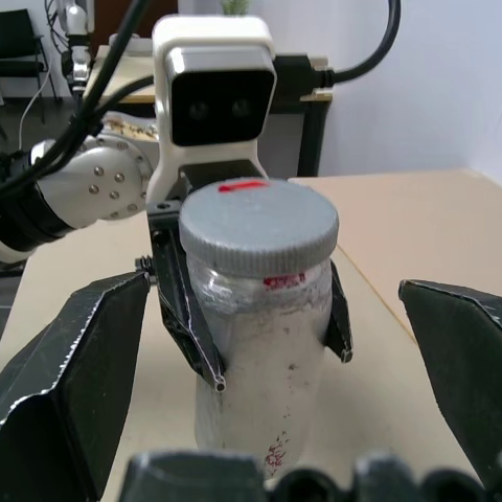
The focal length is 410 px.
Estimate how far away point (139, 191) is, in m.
0.243
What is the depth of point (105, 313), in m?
0.074
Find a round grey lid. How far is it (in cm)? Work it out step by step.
Location: (250, 227)
Endpoints: (180, 227), (338, 227)
Apparent span = 338 - 180 = 158 px
Physical span ≈ 4.3 cm
Distance = focal length × physical span / apparent span = 410 × 4.3 / 158 = 11.2 cm
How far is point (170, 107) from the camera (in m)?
0.157
